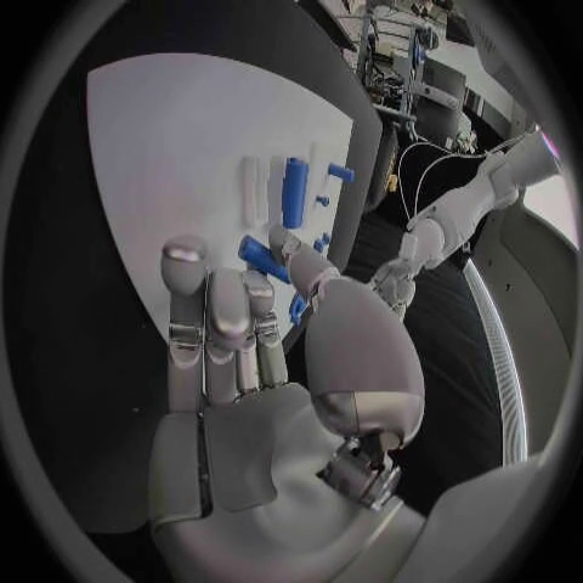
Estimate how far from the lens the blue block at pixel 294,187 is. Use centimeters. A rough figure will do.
The image puts the blue block at pixel 294,187 at a depth of 15 cm.
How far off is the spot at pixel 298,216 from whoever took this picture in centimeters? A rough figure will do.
The range from the camera to the spot at pixel 298,216 is 17 cm.
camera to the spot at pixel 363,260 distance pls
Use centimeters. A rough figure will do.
The spot at pixel 363,260 appears at a camera distance of 160 cm.
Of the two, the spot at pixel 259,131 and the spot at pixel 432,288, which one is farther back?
Ranking the spot at pixel 259,131 and the spot at pixel 432,288 by depth, the farther comes out as the spot at pixel 432,288.
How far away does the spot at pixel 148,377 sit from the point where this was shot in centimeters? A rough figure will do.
In this image, the depth of the spot at pixel 148,377 is roughly 12 cm.
